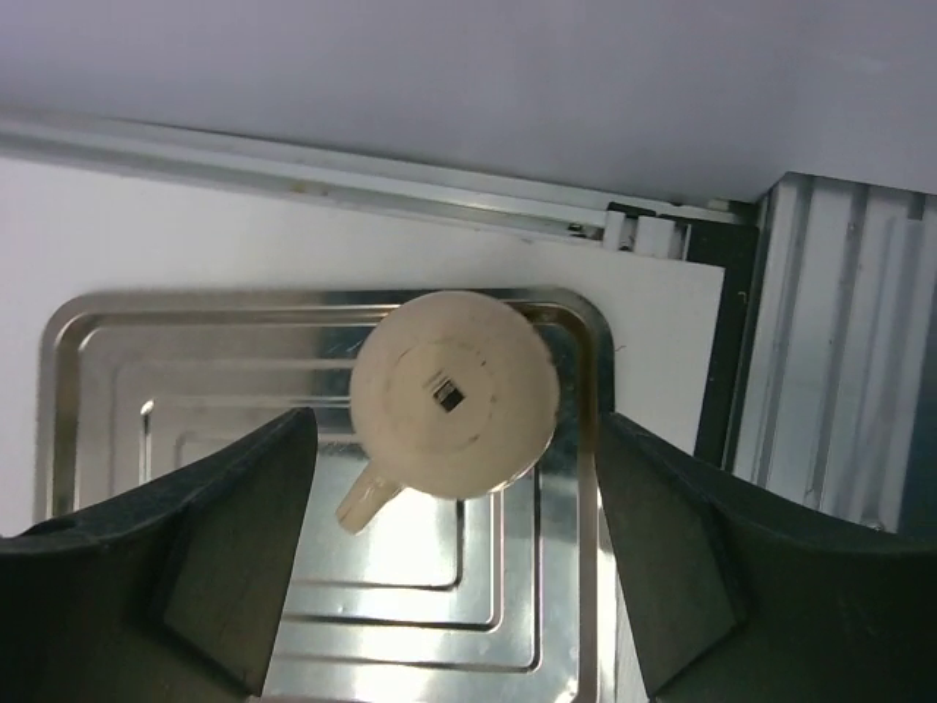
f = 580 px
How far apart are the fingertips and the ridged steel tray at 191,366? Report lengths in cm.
Roughly 25.8 cm
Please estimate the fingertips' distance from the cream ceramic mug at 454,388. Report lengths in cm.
Roughly 9.1 cm
